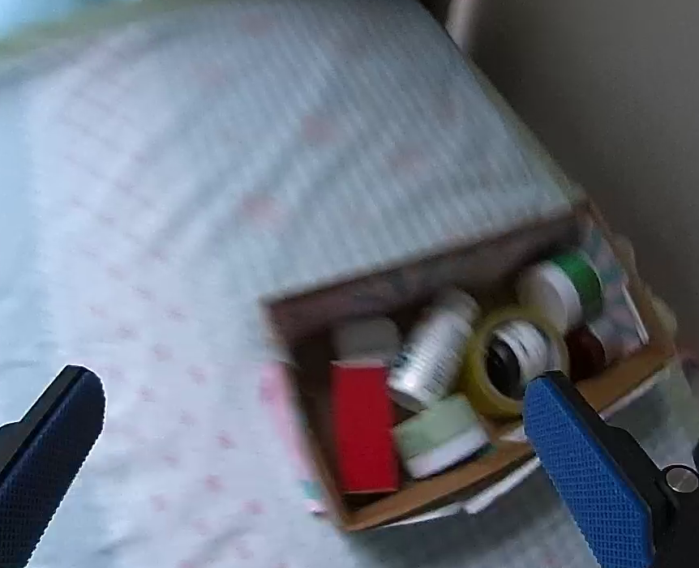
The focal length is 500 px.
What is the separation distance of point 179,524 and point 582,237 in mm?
443

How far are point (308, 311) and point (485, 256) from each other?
155 millimetres

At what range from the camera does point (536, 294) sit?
437 millimetres

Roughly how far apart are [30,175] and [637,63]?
0.785 meters

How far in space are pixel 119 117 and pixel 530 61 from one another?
651 millimetres

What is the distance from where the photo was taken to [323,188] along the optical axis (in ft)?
1.662

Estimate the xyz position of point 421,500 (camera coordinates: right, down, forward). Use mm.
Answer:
(50, 146, 312)

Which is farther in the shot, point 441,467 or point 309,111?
point 309,111

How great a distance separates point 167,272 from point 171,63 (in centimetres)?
29.0

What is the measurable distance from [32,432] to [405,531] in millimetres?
369

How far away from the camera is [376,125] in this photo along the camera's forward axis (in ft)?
1.812

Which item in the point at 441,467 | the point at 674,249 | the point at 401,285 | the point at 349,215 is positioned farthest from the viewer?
the point at 674,249

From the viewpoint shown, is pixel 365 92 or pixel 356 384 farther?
pixel 365 92

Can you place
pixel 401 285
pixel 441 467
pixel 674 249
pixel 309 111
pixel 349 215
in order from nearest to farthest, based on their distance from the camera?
1. pixel 441 467
2. pixel 401 285
3. pixel 349 215
4. pixel 309 111
5. pixel 674 249

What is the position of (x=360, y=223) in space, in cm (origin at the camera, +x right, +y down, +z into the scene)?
(1.1, -6.1, 49.6)

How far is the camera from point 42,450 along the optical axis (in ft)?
0.260

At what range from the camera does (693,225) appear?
0.565m

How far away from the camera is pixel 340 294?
0.372 meters

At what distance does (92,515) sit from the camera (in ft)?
1.144

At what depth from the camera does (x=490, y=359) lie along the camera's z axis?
1.358 feet

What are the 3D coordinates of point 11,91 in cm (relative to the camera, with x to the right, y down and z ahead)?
(-43.2, -23.7, 49.7)

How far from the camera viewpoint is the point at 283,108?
544 millimetres

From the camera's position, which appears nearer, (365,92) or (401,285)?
(401,285)
